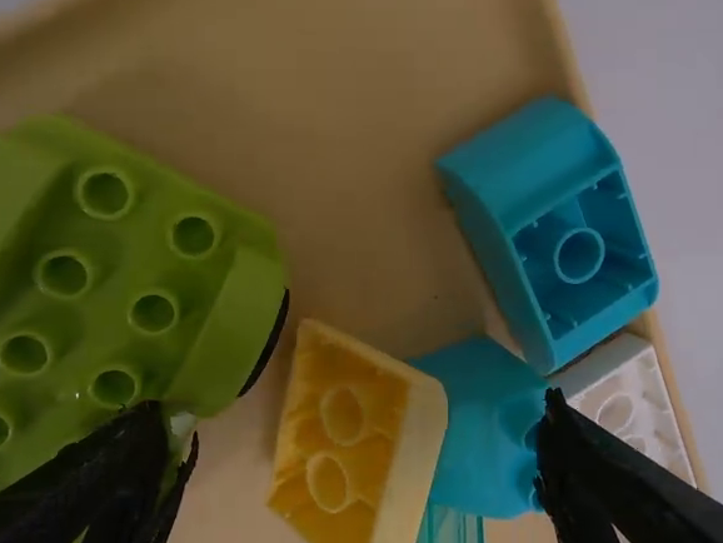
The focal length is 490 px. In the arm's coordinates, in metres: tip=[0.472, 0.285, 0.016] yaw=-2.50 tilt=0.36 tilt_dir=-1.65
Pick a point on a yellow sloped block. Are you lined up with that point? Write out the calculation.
Yellow sloped block: pixel (355, 429)
Spot straight below the gripper: (335, 400)
Offset right in the image ≈ 0.004 m
Offset up in the image ≈ -0.006 m
Image right, in the arm's axes = (cos(yaw), sin(yaw)) = (cos(-2.50), sin(-2.50)) = (-0.801, -0.598)
Image up, in the arm's axes = (-sin(yaw), cos(yaw)) = (0.598, -0.801)
Move = offset right * image right + offset up * image up = 0.004 * (-0.801, -0.598) + (-0.006) * (0.598, -0.801) = (-0.007, 0.002) m
New position = tip + move = (0.472, 0.285) + (-0.007, 0.002) = (0.465, 0.287) m
Distance to move = sqrt((-0.007)^2 + 0.002^2) = 0.007 m
Lined up (within 0.02 m)? 0.007 < 0.02, so yes
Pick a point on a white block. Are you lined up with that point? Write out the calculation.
White block: pixel (631, 405)
Spot straight below the gripper: (335, 400)
Offset right in the image ≈ 0.089 m
Offset up in the image ≈ -0.018 m
Image right, in the arm's axes = (cos(yaw), sin(yaw)) = (cos(-2.50), sin(-2.50)) = (-0.801, -0.598)
Image up, in the arm's axes = (-sin(yaw), cos(yaw)) = (0.598, -0.801)
Move = offset right * image right + offset up * image up = 0.089 * (-0.801, -0.598) + (-0.018) * (0.598, -0.801) = (-0.082, -0.039) m
New position = tip + move = (0.472, 0.285) + (-0.082, -0.039) = (0.390, 0.246) m
Distance to move = sqrt((-0.082)^2 + (-0.039)^2) = 0.091 m
Lined up (within 0.02 m)? 0.091 >= 0.02, so no
